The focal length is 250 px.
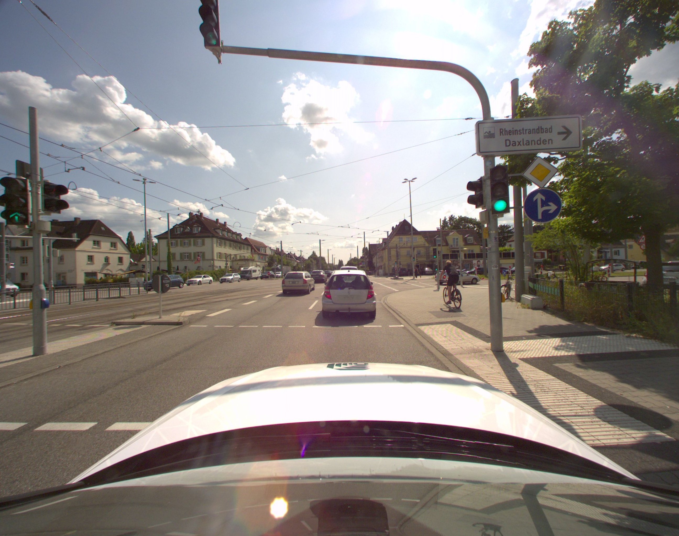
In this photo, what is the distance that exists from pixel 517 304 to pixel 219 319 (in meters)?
10.3

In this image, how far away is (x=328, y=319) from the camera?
795cm

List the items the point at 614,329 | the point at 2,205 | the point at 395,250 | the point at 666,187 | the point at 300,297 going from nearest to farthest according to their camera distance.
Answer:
the point at 2,205
the point at 614,329
the point at 666,187
the point at 300,297
the point at 395,250

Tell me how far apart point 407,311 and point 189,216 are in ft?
225

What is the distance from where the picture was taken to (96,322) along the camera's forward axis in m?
7.96

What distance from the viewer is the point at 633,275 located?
7.80 m

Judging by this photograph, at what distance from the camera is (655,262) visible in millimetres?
7096

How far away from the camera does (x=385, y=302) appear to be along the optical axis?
12.0m

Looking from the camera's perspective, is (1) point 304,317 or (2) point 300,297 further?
(2) point 300,297

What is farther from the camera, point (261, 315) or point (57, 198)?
point (261, 315)

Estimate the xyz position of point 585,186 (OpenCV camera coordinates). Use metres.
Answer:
(7.31, -2.39, 7.72)

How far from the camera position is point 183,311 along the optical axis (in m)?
9.83

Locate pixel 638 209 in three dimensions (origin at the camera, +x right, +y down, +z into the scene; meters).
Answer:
(6.95, -1.34, 6.00)

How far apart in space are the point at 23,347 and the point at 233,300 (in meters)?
8.13

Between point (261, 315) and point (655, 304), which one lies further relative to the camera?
point (261, 315)

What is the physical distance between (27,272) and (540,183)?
245 ft

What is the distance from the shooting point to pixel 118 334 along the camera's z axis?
6130mm

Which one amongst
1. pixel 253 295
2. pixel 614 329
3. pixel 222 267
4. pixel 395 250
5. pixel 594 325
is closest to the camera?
pixel 614 329

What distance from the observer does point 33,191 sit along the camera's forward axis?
179 inches

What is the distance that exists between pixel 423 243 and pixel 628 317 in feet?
176

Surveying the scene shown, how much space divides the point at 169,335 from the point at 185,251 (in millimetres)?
60879

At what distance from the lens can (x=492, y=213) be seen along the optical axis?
4.44 metres

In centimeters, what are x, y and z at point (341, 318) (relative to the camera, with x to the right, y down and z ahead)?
(-9, 165, 811)
